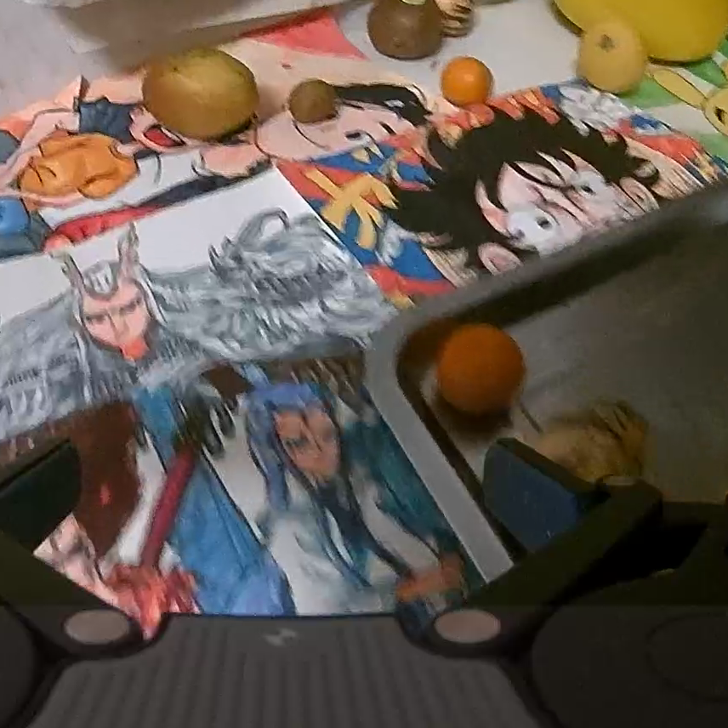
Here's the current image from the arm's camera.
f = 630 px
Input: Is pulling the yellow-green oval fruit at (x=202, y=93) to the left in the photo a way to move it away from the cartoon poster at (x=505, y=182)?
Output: yes
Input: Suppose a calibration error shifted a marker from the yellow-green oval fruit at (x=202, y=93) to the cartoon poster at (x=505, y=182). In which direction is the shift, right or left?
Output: right
